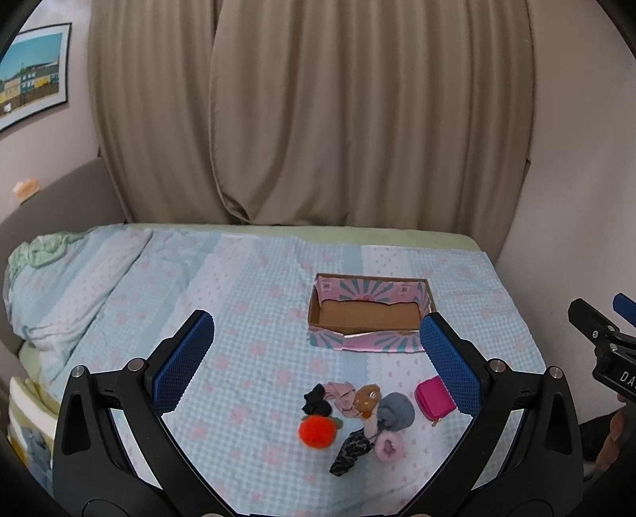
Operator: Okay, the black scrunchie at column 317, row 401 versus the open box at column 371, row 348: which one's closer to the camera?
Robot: That would be the black scrunchie.
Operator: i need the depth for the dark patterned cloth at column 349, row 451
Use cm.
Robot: Approximately 33.9 centimeters.
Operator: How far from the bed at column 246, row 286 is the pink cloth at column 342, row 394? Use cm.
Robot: That's roughly 46.2 centimeters.
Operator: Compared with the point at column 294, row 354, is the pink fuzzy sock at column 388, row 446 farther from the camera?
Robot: no
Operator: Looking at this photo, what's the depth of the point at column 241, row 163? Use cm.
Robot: It's roughly 89.5 centimeters from the lens.
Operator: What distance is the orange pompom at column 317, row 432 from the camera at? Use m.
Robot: 0.364 meters, roughly.
